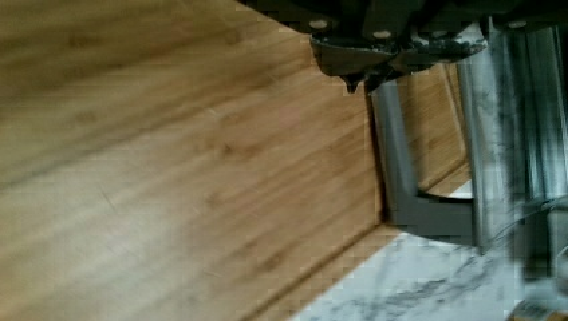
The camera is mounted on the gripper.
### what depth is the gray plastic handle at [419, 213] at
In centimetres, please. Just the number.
26.9

